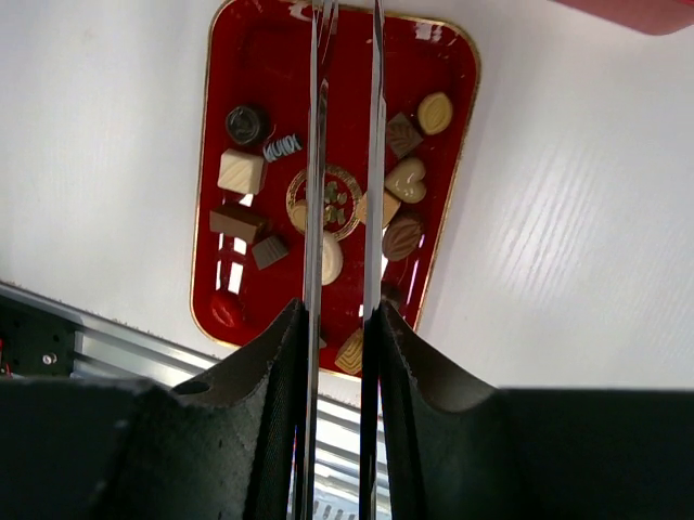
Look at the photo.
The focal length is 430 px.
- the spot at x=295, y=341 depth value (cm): 11
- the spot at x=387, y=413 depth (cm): 10
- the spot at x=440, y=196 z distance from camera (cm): 27
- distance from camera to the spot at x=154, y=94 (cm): 30
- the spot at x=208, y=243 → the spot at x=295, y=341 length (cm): 22
